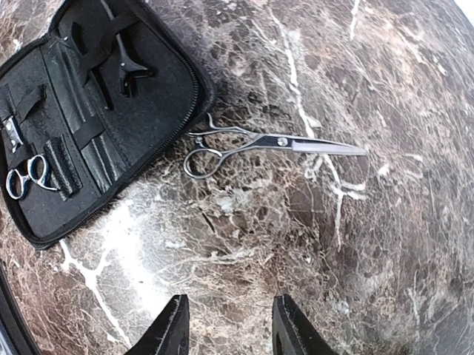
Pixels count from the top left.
> How far ahead of the fingertips, along the gripper's axis, is the scissors seen at [262, 140] in cm?
approx. 12.5 cm
> would 19 cm of forward travel leave the gripper short of the black case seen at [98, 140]
(yes/no)
no
